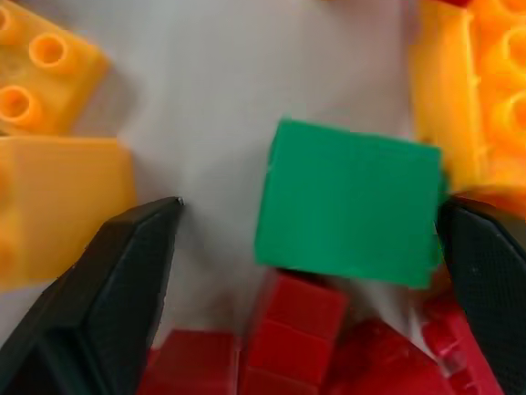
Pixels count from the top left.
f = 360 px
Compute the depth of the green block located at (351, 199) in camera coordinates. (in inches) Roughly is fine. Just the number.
3
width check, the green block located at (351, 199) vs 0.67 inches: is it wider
Yes.
